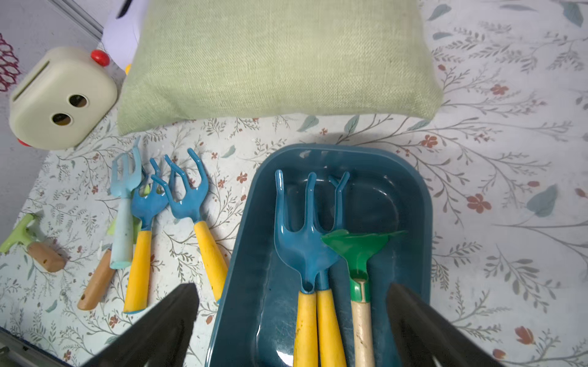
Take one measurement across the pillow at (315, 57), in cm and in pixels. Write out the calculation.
Real size: about 34.9 cm
Edge pixels: (131, 67), (429, 52)
Size in the image = sqrt((429 - 131)^2 + (67 - 52)^2) = 298 px
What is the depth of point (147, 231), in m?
0.313
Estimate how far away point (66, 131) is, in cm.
43.4
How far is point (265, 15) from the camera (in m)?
0.204
